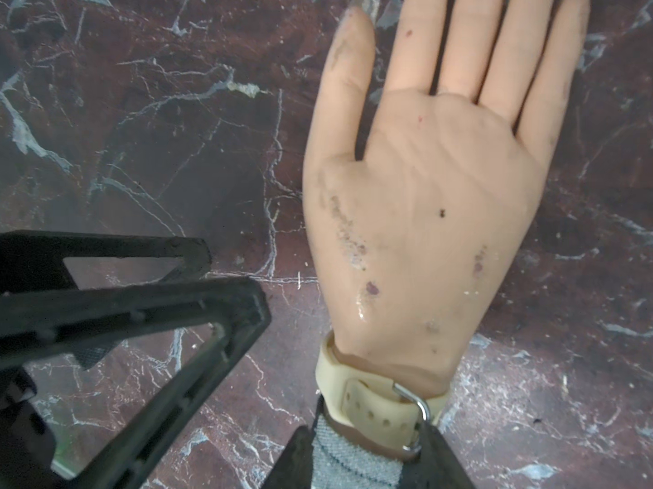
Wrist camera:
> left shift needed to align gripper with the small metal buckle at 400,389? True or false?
False
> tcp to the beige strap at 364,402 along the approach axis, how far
About 1.4 cm
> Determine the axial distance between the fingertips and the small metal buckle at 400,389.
About 1.6 cm
